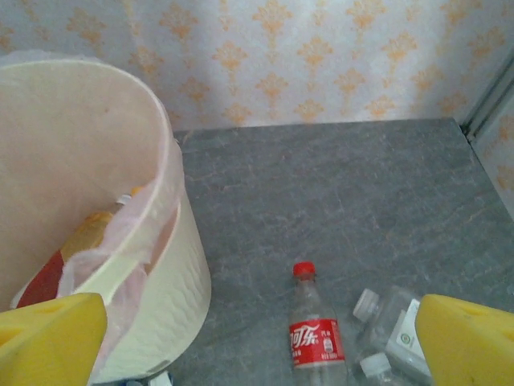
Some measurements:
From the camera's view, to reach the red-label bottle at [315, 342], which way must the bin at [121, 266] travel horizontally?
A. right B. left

A

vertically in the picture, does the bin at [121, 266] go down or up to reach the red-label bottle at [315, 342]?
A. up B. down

B

